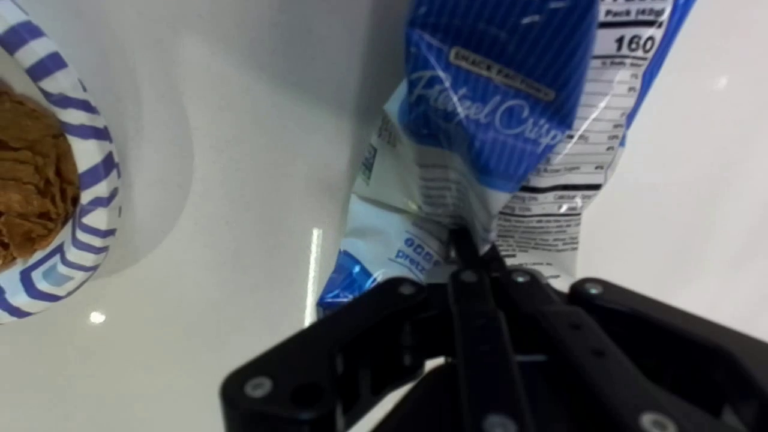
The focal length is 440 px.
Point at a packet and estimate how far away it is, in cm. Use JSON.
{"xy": [494, 150], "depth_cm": 12.3}
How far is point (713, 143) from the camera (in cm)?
22.1
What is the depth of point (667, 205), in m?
0.24
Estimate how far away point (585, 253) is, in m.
0.24
